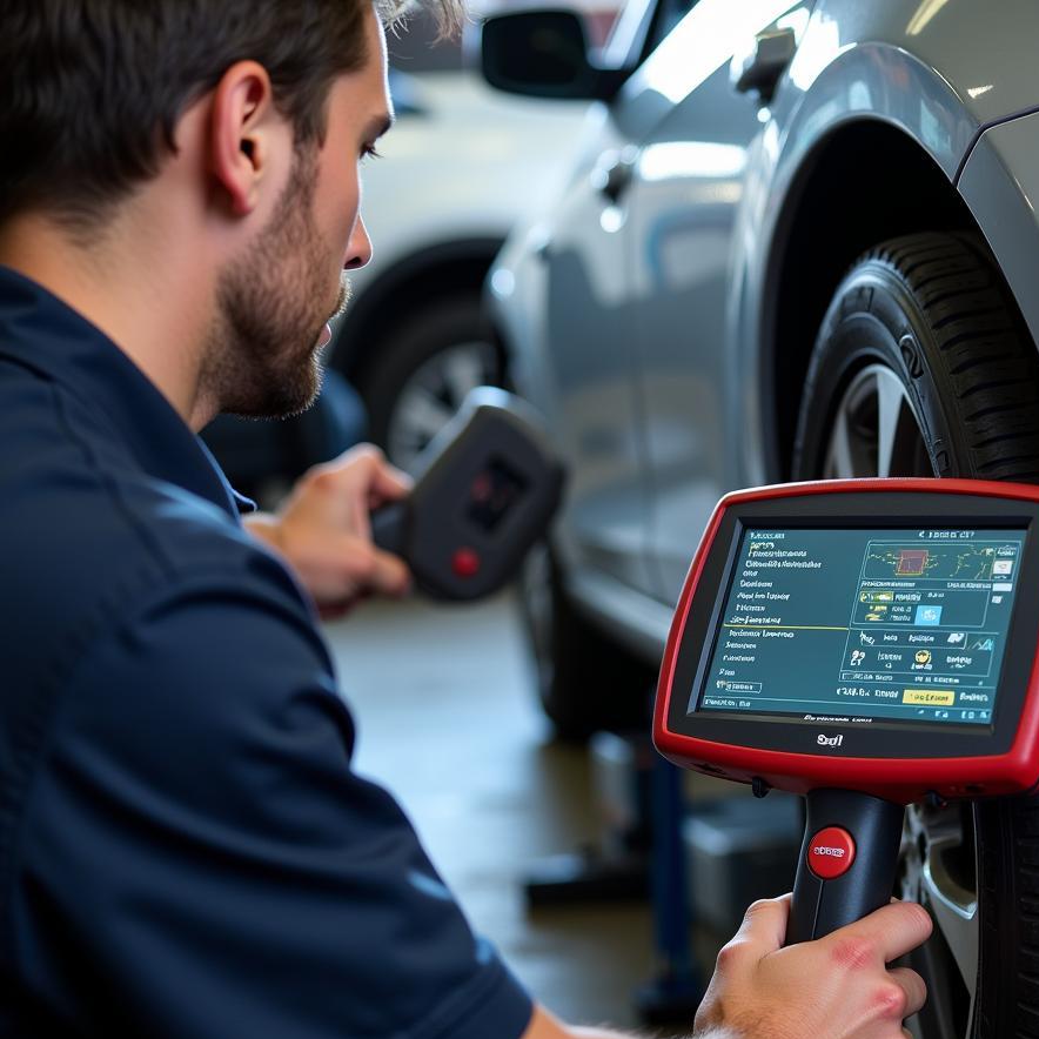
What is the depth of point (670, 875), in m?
2.455
